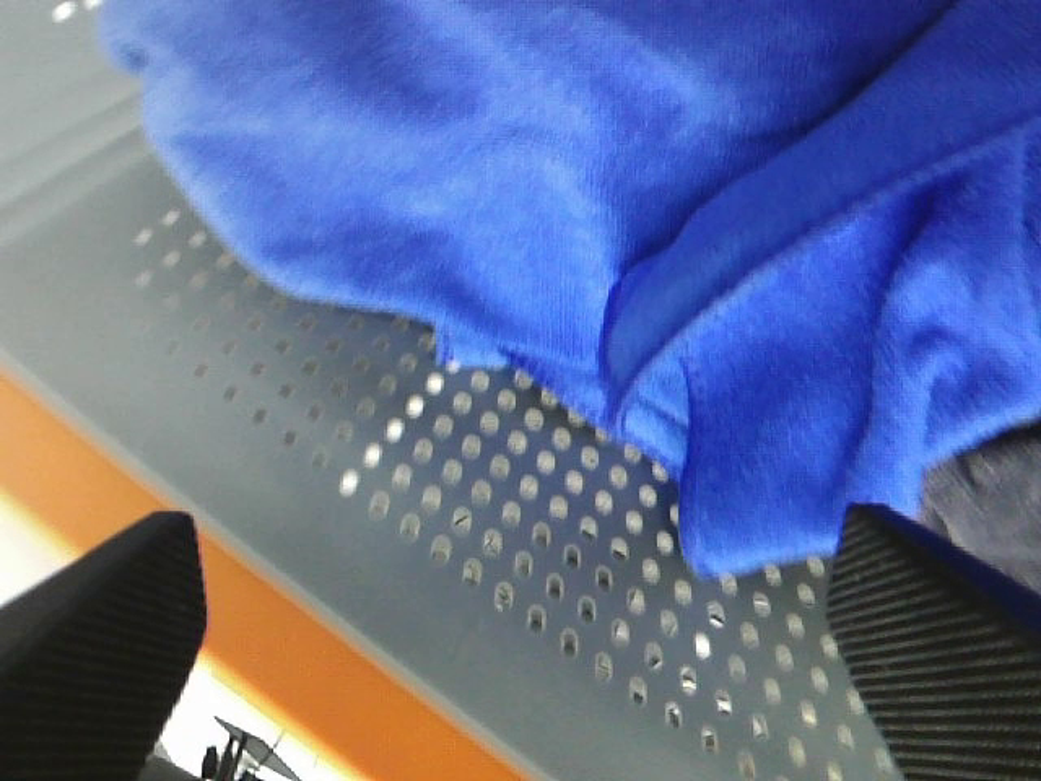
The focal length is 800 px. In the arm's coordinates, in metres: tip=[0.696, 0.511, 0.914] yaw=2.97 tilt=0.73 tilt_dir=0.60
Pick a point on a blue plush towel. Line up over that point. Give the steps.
Blue plush towel: pixel (651, 210)
Spot straight below the gripper: (688, 320)
Offset right in the image ≈ -0.025 m
Offset up in the image ≈ -0.009 m (measured in the arm's xy plane; from this camera angle, the point appears above the landing spot)
Image right, in the arm's axes = (cos(yaw), sin(yaw)) = (cos(2.97), sin(2.97)) = (-0.985, 0.171)
Image up, in the arm's axes = (-sin(yaw), cos(yaw)) = (-0.171, -0.985)
Move = offset right × image right + offset up × image up = -0.025 × (-0.985, 0.171) + (-0.009) × (-0.171, -0.985) = (0.026, 0.005) m
New position = tip + move = (0.696, 0.511) + (0.026, 0.005) = (0.722, 0.516) m
Distance to move = √(0.026² + 0.005²) = 0.026 m
Lined up already (within 0.02 m)? 0.026 ≥ 0.02, so no
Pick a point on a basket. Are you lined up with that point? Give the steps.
Basket: pixel (537, 552)
Spot straight below the gripper: (688, 320)
Offset right in the image ≈ -0.019 m
Offset up in the image ≈ -0.088 m
Image right, in the arm's axes = (cos(yaw), sin(yaw)) = (cos(2.97), sin(2.97)) = (-0.985, 0.171)
Image up, in the arm's axes = (-sin(yaw), cos(yaw)) = (-0.171, -0.985)
Move = offset right × image right + offset up × image up = -0.019 × (-0.985, 0.171) + (-0.088) × (-0.171, -0.985) = (0.034, 0.083) m
New position = tip + move = (0.696, 0.511) + (0.034, 0.083) = (0.730, 0.594) m
Distance to move = √(0.034² + 0.083²) = 0.090 m
Lined up (within 0.02 m)? 0.090 ≥ 0.02, so no
